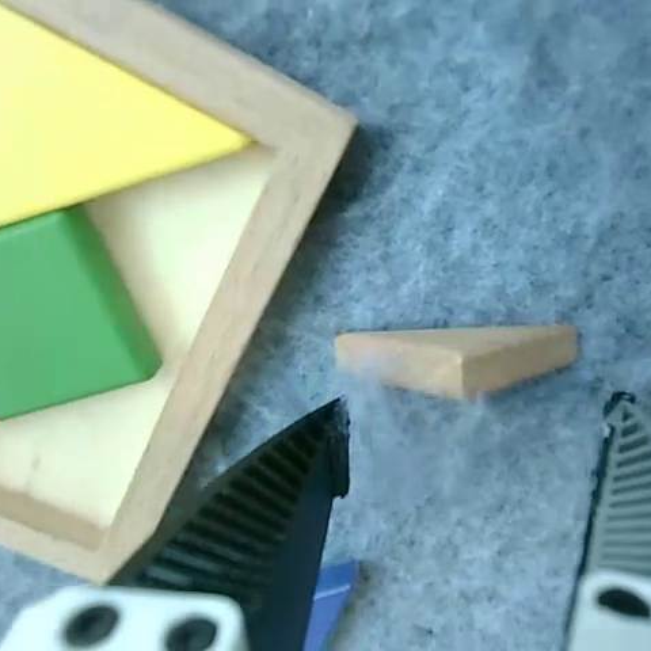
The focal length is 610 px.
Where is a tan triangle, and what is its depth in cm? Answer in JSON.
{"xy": [457, 362], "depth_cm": 10.0}
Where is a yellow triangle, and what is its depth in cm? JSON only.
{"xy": [53, 128], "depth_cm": 10.0}
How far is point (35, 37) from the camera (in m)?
0.094
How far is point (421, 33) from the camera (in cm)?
10.0
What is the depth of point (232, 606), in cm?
7.5
